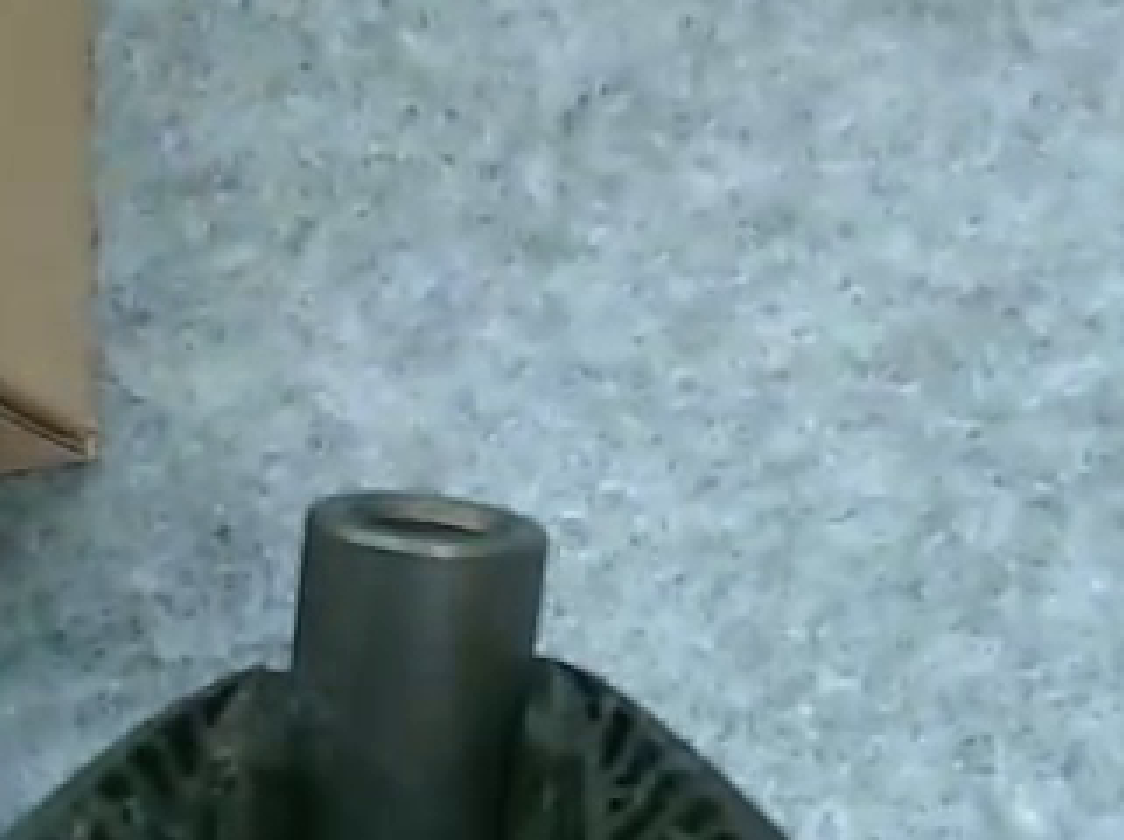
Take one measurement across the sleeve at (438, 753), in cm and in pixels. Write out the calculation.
True size ~ 1.5 cm
Endpoints: (312, 737), (509, 763)
Apparent size = sqrt((509 - 312)**2 + (763 - 737)**2) = 199 px
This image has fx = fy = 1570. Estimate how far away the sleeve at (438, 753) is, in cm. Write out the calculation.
Depth = focal length * true size / apparent size = 1570 * 1.5 / 199 = 11.8 cm
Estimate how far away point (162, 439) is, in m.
0.192
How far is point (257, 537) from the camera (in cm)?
18.6
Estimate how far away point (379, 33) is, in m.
0.201
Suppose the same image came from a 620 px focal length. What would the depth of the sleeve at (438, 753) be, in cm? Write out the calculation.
Depth = focal length * true size / apparent size = 620 * 1.5 / 199 = 4.7 cm
